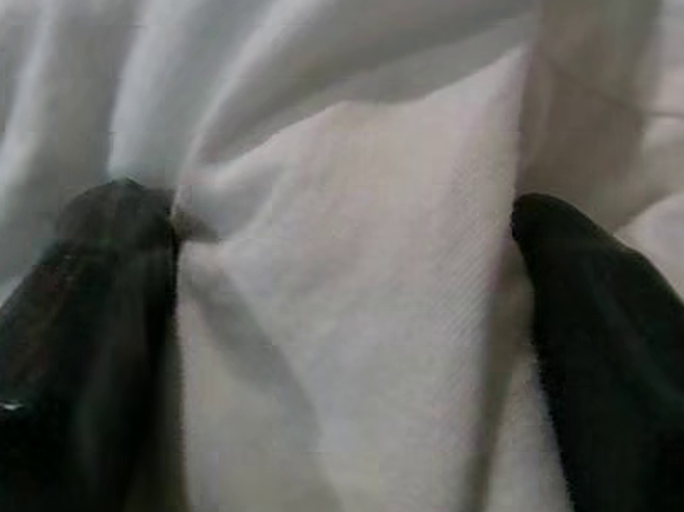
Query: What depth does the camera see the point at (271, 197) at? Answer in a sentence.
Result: The photo places the point at (271, 197) at a depth of 0.083 m.
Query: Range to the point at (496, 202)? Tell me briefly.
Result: The point at (496, 202) sits 0.079 m from the camera.
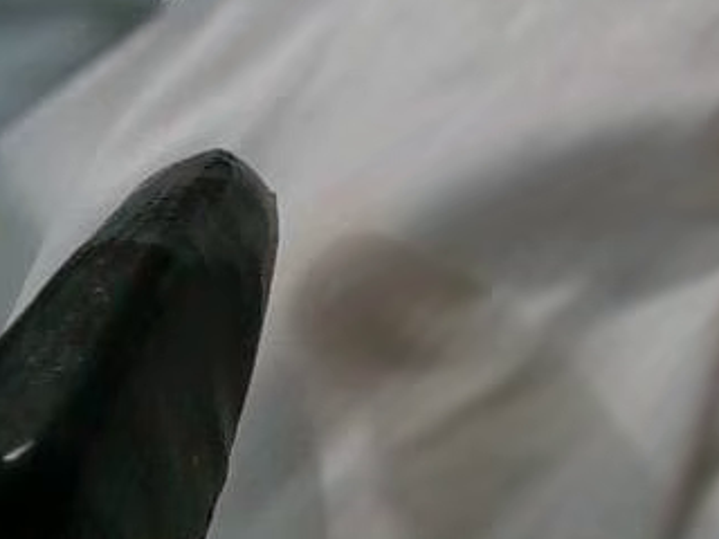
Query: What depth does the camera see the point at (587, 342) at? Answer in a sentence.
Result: The photo places the point at (587, 342) at a depth of 0.125 m.
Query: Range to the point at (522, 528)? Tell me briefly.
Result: The point at (522, 528) sits 0.117 m from the camera.
